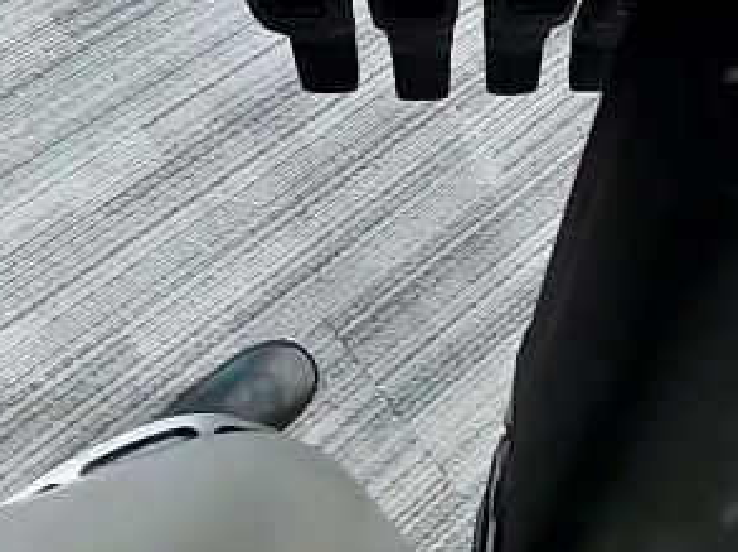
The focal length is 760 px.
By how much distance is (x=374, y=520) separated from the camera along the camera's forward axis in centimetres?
11.3

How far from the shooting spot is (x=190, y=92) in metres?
0.599

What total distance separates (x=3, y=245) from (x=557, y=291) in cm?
57.8

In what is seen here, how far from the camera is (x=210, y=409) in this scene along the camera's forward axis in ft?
1.907

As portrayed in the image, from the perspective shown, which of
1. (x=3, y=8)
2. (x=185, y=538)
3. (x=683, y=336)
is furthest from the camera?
(x=3, y=8)

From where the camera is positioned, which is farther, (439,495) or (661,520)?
(439,495)

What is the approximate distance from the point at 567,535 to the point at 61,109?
0.587 m

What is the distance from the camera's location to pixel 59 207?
0.581 metres

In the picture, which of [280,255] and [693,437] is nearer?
[693,437]

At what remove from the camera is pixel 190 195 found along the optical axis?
597 millimetres

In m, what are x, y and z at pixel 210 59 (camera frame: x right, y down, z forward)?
(-0.122, -0.169, 0.601)

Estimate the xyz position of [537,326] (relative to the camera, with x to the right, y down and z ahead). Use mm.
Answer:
(15, 5, 68)

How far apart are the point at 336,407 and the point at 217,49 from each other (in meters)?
0.293

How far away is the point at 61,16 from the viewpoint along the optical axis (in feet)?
1.916

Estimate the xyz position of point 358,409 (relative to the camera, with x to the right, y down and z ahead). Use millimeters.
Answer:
(-6, 103, 616)

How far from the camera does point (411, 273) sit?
0.625 m

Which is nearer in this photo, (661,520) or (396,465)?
(661,520)

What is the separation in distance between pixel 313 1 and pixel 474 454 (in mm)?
557

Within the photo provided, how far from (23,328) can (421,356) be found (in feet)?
0.942

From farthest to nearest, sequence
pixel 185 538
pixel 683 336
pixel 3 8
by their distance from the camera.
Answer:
pixel 3 8 → pixel 185 538 → pixel 683 336

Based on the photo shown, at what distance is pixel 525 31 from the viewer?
0.128 meters

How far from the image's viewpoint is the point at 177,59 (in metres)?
0.597

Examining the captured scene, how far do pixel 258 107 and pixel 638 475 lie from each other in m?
0.578
